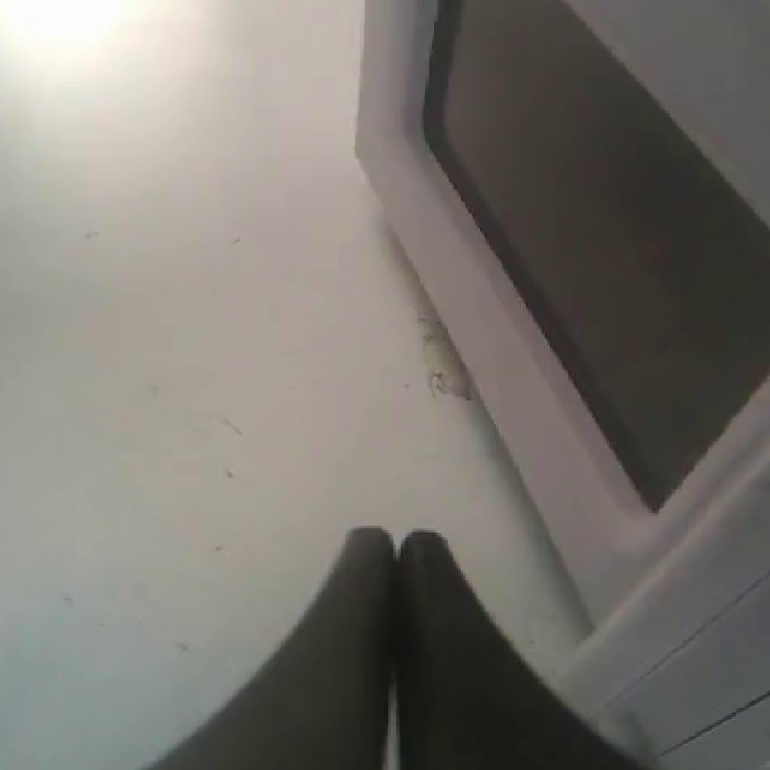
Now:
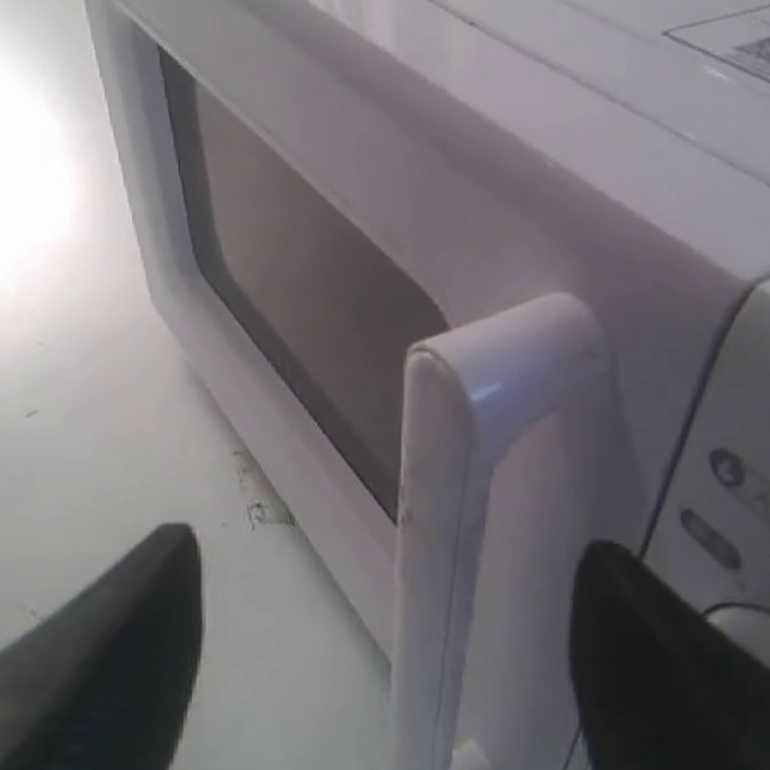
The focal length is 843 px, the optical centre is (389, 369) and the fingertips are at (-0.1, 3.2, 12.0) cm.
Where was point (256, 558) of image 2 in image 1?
[433, 424]
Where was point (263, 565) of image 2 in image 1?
[439, 432]
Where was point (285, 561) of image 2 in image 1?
[461, 433]
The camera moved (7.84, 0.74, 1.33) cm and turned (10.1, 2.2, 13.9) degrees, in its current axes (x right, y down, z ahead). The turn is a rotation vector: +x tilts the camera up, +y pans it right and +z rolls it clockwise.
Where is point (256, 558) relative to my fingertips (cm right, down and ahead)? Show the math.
Match in image 1: (433, 424)
Lens distortion: small
Without the rotation = (433, 424) rotated by (-10.1, -2.2, -13.9) degrees = (432, 566)
Disparity in x = 432 − 256 = 176 px
Pixels from centre = 432 − 389 = 43 px
Depth = (focal length × move right − pixels from centre × move ahead) / disparity = (843 × 7.84 − 43 × 1.33) / 176 = (6609.12 − 57.19) / 176 = 6551.93 / 176 = 37.2 cm
Right of the camera = (x − centre x) × depth / focal length = (256 − 389) × 37.2 / 843 = -5.9 cm
Down from the camera = (y − centre y) × depth / focal length = (558 − 369) × 37.2 / 843 = 8.3 cm
From the fingertips = (right, down, depth) − fingertips = (-5.9, 8.3, 37.2) − (-0.1, 3.2, 12.0) = (-5.8, 5.1, 25.2) cm
Between the fingers? no
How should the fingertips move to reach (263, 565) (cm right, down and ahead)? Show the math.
Match in image 1: (439, 432)
Lens distortion: small
Without the rotation = (439, 432) rotated by (-10.1, -2.2, -13.9) degrees = (440, 573)
Disparity in x = 440 − 263 = 177 px
Pixels from centre = 440 − 389 = 51 px
Depth = (focal length × move right − pixels from centre × move ahead) / disparity = (843 × 7.84 − 51 × 1.33) / 177 = (6609.12 − 67.83) / 177 = 6541.29 / 177 = 37.0 cm
Right of the camera = (x − centre x) × depth / focal length = (263 − 389) × 37.0 / 843 = -5.5 cm
Down from the camera = (y − centre y) × depth / focal length = (565 − 369) × 37.0 / 843 = 8.6 cm
From the fingertips = (right, down, depth) − fingertips = (-5.5, 8.6, 37.0) − (-0.1, 3.2, 12.0) = (-5.4, 5.4, 25.0) cm
Between the fingers? no
